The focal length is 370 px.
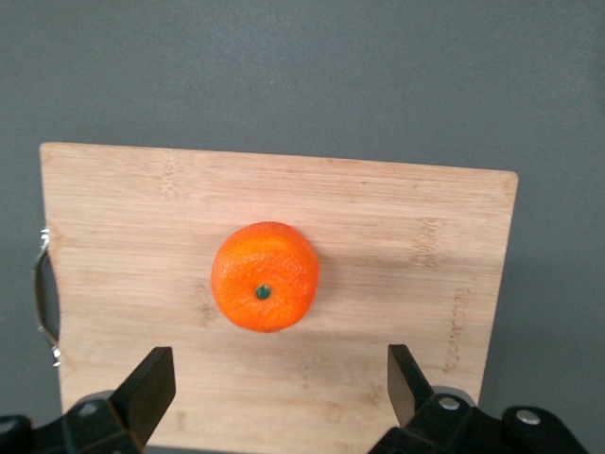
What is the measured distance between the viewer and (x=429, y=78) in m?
0.249

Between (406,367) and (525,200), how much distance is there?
0.196m

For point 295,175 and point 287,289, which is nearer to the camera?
point 287,289

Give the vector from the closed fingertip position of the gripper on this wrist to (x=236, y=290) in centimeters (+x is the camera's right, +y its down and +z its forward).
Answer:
(-2.9, -2.8, 4.4)

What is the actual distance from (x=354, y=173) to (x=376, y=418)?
191 millimetres

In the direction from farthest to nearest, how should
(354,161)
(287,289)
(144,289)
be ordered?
(144,289) → (354,161) → (287,289)

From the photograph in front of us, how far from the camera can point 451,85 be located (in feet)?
0.819

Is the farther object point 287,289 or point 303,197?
point 303,197

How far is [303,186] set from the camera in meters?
0.252

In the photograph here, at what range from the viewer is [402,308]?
26.6cm

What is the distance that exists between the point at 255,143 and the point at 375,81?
0.093 m

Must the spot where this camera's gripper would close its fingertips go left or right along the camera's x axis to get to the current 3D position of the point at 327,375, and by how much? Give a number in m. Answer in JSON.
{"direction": "right", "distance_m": 0.027}

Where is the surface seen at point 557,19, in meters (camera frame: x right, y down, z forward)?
(0.166, -0.140, 0.240)

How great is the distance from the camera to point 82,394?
292 mm

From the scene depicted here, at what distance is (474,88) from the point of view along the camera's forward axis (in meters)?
0.249

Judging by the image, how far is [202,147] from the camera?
262mm

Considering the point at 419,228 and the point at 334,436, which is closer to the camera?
the point at 419,228

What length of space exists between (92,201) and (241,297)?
13.9 cm

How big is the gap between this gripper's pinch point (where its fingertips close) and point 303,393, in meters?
0.135

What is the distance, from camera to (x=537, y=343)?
0.928 feet

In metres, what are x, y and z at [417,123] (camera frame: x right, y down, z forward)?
(0.078, -0.075, 0.255)

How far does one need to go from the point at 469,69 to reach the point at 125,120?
0.242 meters

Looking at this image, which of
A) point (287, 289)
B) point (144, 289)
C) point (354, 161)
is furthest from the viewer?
point (144, 289)

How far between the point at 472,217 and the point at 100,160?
261 millimetres

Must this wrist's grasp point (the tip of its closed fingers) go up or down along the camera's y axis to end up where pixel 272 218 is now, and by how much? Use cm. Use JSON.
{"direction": "up", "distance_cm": 7.1}

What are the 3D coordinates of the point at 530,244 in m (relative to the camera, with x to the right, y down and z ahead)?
(0.167, 0.010, 0.269)

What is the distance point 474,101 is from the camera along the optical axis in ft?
0.824
